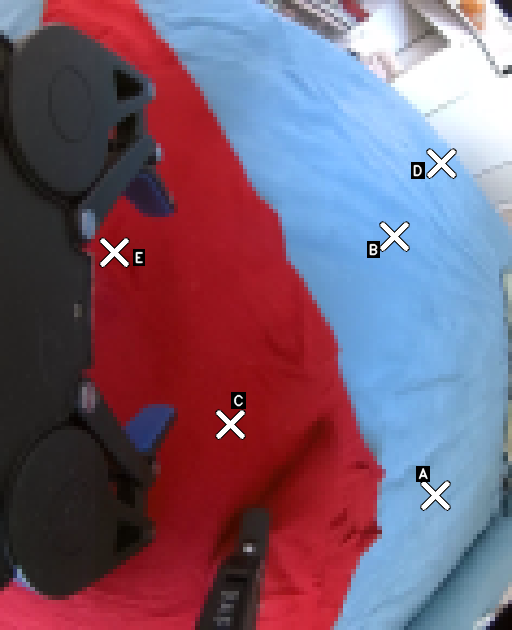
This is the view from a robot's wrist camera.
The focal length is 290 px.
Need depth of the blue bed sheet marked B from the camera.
roughly 299 mm
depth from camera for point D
roughly 453 mm
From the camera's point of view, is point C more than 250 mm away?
no
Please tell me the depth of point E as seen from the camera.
roughly 156 mm
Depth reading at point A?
roughly 310 mm
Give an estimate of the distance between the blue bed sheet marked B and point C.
roughly 275 mm
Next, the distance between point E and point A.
roughly 514 mm
